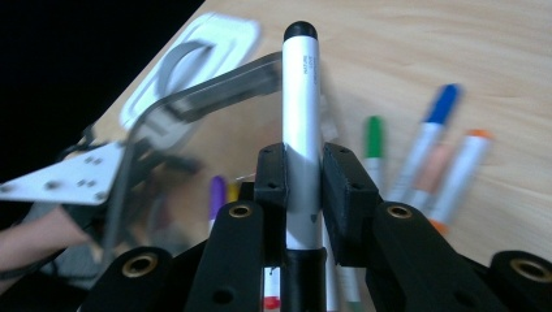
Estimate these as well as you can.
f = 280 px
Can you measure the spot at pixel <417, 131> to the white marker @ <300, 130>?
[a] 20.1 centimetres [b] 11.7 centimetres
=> a
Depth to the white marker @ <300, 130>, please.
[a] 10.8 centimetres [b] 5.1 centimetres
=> a
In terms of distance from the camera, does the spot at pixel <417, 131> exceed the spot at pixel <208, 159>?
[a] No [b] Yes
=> a
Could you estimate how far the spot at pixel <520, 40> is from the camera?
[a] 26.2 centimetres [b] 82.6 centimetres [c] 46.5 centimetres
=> a
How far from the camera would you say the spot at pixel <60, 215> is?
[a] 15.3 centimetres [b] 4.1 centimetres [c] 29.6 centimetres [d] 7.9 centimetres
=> c
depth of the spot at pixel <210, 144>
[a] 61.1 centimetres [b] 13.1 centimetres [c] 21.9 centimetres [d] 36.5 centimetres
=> d
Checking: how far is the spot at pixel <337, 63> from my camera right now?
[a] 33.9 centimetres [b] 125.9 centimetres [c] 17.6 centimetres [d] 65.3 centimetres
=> a
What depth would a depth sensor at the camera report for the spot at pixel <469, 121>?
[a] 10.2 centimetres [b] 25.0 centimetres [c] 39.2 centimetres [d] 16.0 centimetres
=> b
